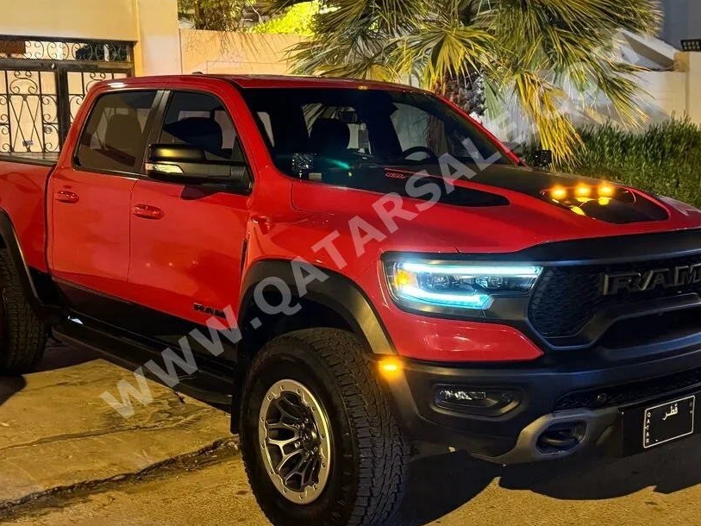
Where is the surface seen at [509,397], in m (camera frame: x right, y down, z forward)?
(0.58, 0.49, 3.66)

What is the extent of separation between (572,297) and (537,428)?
0.52 metres

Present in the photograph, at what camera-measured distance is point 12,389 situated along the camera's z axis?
650cm

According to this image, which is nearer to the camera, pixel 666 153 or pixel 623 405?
pixel 623 405

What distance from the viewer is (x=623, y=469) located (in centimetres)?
502

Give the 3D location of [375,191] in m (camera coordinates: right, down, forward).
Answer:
(0.10, -0.30, 4.16)

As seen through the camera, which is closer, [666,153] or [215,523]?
[215,523]

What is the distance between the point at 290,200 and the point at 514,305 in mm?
1154

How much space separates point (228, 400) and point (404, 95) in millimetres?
1992

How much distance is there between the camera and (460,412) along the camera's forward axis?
12.1 ft

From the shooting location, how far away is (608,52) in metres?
8.72

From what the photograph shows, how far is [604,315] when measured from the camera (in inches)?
150

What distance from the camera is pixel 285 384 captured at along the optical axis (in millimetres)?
4130

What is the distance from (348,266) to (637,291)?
1.15 metres

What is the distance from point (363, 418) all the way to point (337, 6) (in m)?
5.88

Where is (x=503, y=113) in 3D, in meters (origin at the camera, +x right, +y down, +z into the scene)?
(1.78, -1.74, 11.54)

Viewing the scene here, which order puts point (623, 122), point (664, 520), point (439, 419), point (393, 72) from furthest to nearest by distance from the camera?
point (623, 122) → point (393, 72) → point (664, 520) → point (439, 419)

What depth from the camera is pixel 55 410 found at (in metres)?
6.03

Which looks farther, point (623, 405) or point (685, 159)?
point (685, 159)

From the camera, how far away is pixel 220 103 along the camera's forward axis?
4.99m

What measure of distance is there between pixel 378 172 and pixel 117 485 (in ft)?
6.59

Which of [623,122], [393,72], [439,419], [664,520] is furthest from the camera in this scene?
[623,122]

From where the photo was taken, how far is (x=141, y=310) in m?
5.19
